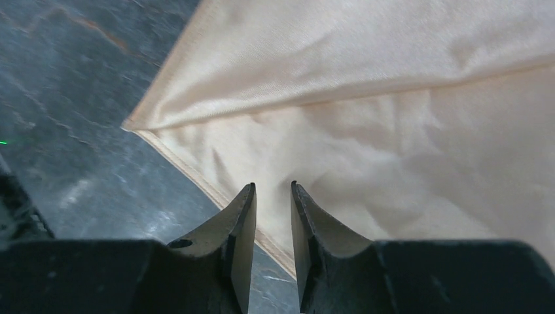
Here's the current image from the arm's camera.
Of the two, point (543, 220) and point (131, 61), which is closest to the camera?
a: point (543, 220)
b: point (131, 61)

a: point (543, 220)

Which one's nearer, point (153, 151) or point (350, 71)?
a: point (153, 151)
b: point (350, 71)

b: point (350, 71)

Distance of point (191, 139) from camera < 10 cm?
a: Yes
b: No

b: No

Estimate depth: point (273, 33).
a: 17.1 cm
b: 10.2 cm

a: 17.1 cm

